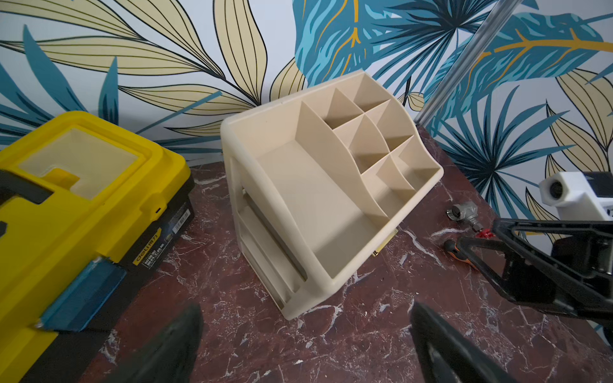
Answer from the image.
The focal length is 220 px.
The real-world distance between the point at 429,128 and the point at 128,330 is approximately 95 cm.
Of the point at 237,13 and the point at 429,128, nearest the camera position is the point at 237,13.
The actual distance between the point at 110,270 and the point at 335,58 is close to 51 cm.
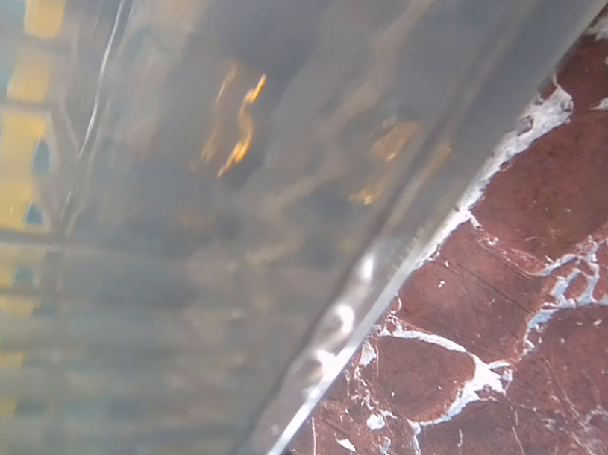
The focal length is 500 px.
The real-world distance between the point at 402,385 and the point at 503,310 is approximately 7 cm.
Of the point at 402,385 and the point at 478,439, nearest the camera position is the point at 478,439.
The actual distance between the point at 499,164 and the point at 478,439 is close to 11 cm.
